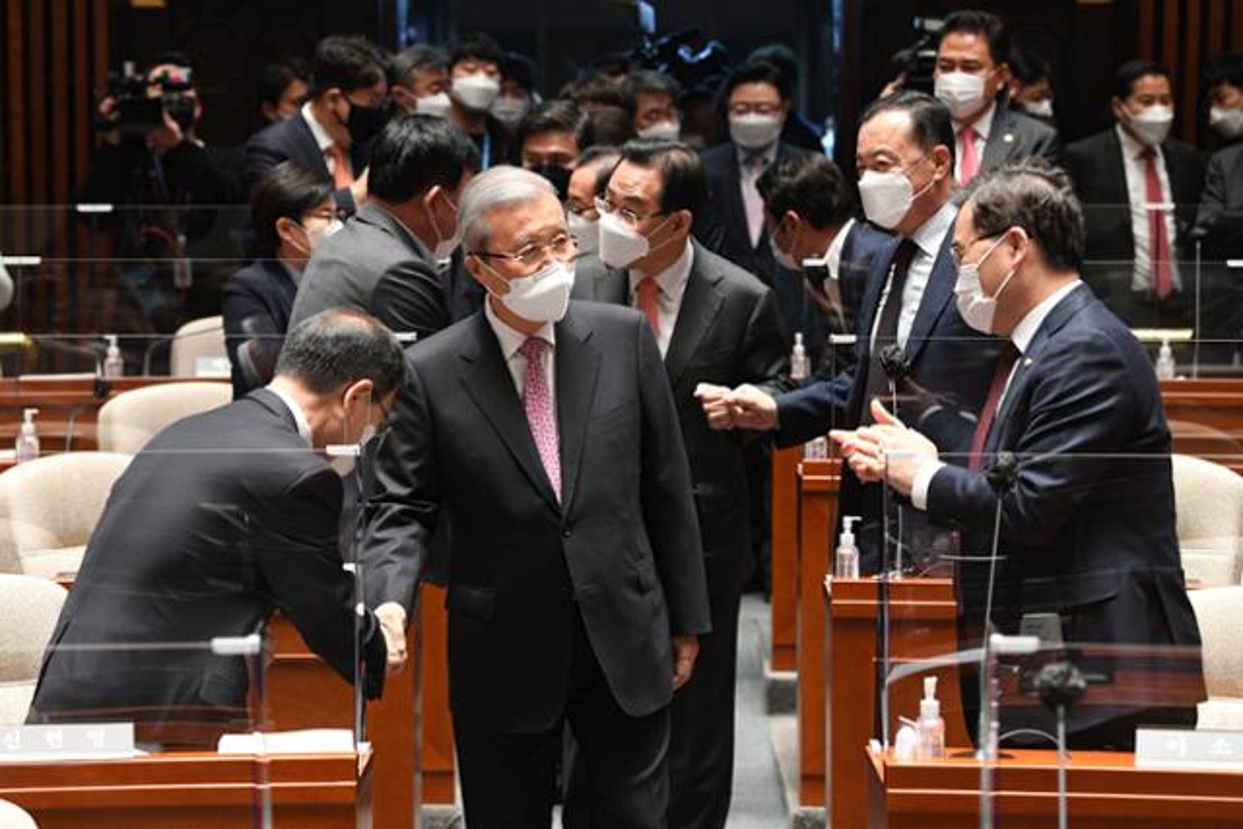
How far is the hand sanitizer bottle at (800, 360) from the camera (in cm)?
1165.6
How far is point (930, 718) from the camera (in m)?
6.27
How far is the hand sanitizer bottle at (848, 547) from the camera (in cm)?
862.2
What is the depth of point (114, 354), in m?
12.06
